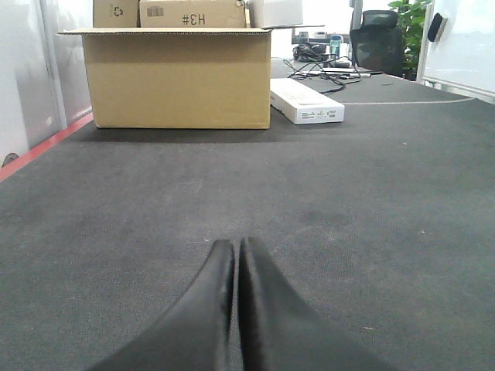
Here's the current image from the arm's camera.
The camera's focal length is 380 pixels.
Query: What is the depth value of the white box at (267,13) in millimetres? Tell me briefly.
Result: The depth is 819 millimeters.
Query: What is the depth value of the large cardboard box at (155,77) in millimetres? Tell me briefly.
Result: The depth is 925 millimeters.
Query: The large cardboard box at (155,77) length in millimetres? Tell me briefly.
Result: I'd guess 440 millimeters.
